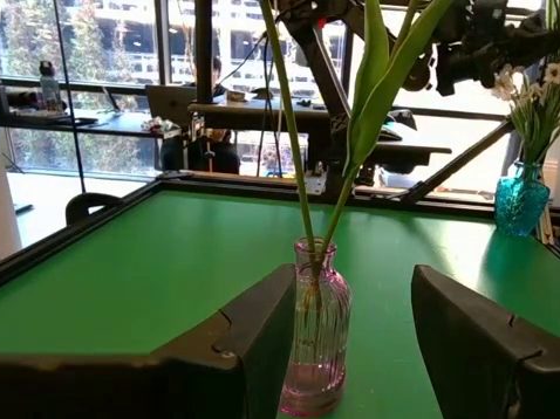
### How long is the teal vase @ (520,200)? [millimeters] Just the number.
130

### What's the depth to the teal vase @ (520,200)? [millimeters] Just the number.
671

